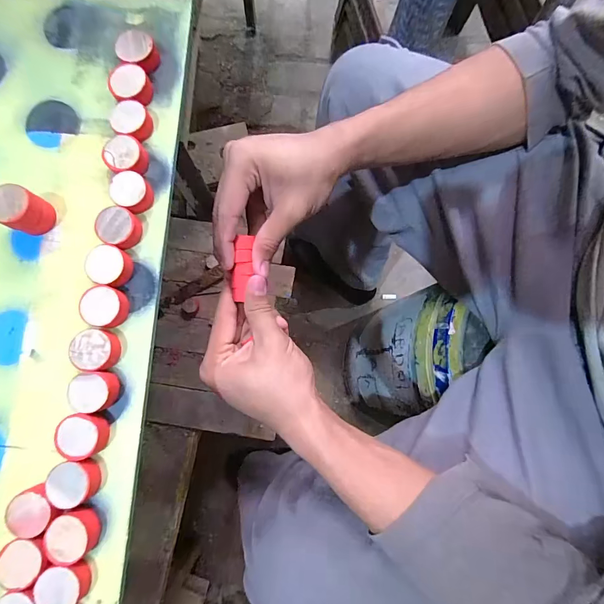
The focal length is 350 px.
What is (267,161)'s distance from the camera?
251 mm

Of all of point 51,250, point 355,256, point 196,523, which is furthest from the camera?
point 196,523

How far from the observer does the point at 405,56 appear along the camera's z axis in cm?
38.9

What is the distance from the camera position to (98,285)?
0.190 meters

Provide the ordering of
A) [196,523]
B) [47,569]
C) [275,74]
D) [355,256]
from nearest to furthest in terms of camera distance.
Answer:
[47,569]
[355,256]
[196,523]
[275,74]

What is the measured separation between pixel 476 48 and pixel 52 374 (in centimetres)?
128.4

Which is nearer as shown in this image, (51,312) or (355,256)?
(51,312)

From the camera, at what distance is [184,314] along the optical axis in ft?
1.738

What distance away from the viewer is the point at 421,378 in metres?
0.449

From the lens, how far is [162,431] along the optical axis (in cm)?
49.0

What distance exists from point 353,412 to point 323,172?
628mm

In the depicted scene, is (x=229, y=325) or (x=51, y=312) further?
(x=229, y=325)

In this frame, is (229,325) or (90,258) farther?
(229,325)

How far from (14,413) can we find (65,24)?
0.785ft

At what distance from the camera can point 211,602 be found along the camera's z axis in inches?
27.63

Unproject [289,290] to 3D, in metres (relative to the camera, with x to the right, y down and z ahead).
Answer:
(-0.020, -0.018, 0.546)

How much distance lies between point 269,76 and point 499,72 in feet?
2.627

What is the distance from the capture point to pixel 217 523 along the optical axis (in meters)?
0.758

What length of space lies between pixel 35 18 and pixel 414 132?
0.277 m

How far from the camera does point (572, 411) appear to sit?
0.315 metres

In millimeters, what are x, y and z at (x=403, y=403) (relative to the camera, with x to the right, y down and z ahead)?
(153, 154, 535)

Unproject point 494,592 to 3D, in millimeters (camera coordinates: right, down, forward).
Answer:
(117, 176, 215)

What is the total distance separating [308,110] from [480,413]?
87.4 centimetres
